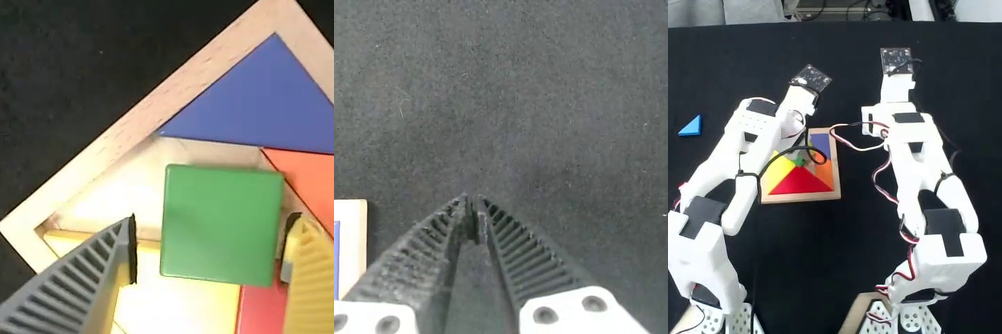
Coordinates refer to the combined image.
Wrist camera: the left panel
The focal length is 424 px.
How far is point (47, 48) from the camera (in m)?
0.14
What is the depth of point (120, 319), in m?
0.15
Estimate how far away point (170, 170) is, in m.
0.13
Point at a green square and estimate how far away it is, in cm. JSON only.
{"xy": [224, 224], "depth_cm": 12.9}
